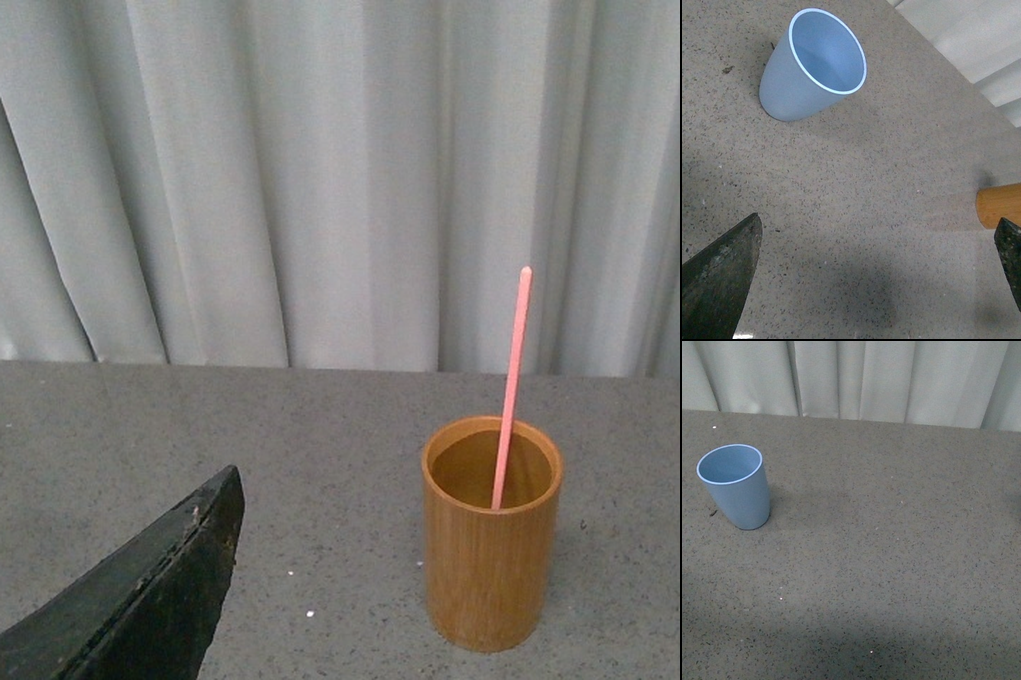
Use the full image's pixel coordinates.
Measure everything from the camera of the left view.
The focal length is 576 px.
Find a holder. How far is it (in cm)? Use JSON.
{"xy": [489, 564], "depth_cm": 31.7}
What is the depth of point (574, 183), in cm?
58.1
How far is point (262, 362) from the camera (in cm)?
65.3
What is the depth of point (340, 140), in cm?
52.3
